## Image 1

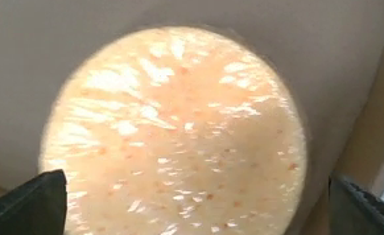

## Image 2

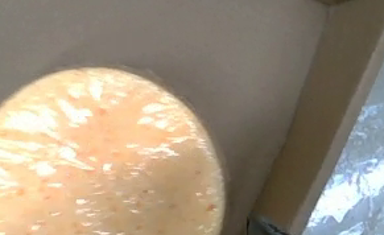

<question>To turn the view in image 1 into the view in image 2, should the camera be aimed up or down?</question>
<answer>up</answer>
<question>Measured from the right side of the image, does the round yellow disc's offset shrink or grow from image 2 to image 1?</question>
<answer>shrink</answer>
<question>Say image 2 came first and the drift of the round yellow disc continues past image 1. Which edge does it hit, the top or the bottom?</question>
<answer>the top</answer>
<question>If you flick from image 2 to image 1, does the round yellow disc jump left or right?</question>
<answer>right</answer>
